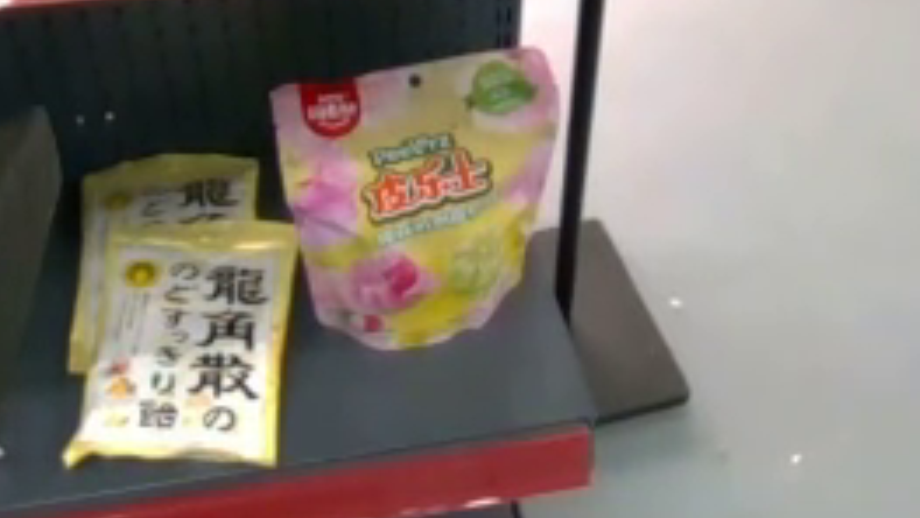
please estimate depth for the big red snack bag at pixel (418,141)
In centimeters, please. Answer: 70.9 centimeters
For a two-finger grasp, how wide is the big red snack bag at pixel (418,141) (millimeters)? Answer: 162 millimeters
